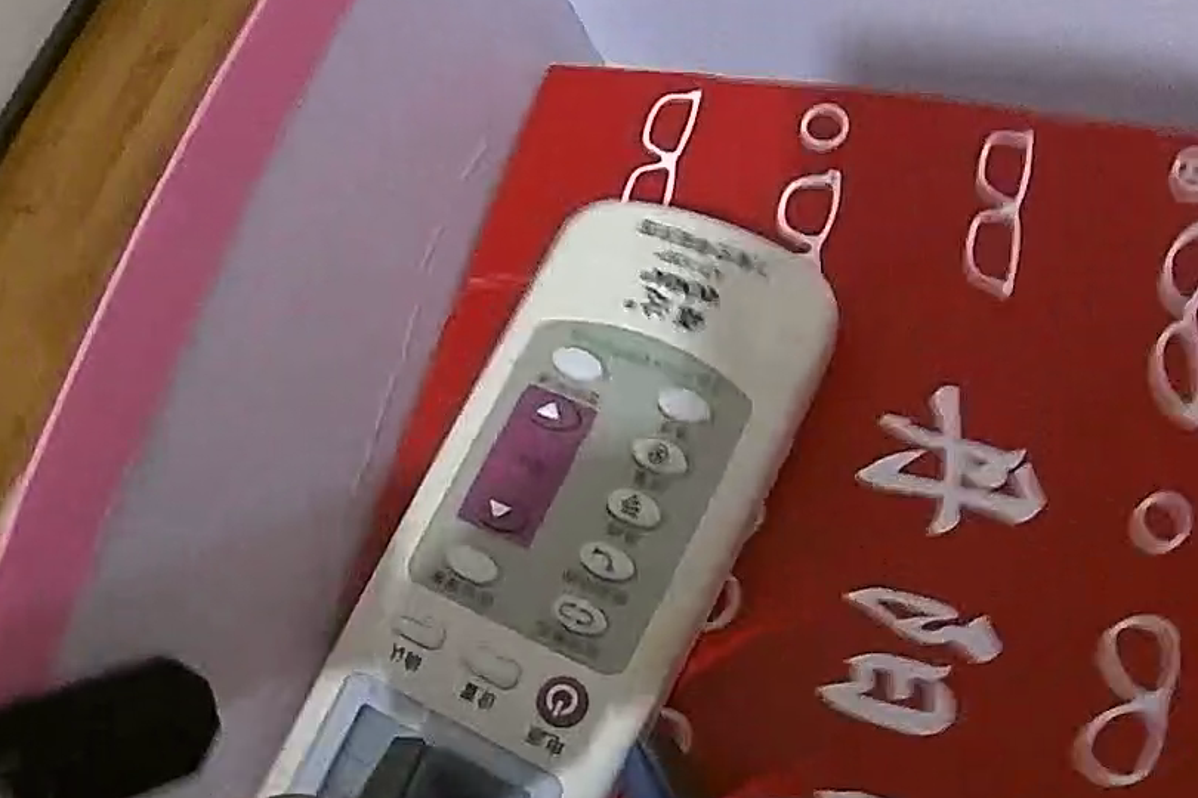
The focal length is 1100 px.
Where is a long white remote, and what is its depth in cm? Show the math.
Position in the image: (545, 584)
Opposite edges: (396, 529), (674, 674)
Size in pixels = √((674 − 396)² + (674 − 529)²) = 314 px
Physical size ≈ 5.2 cm
Depth = focal length × physical size ÷ size in pixels = 1100 × 5.2 ÷ 314 = 18.2 cm
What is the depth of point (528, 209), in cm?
21.6
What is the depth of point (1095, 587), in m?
0.159
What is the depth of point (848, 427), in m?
0.182
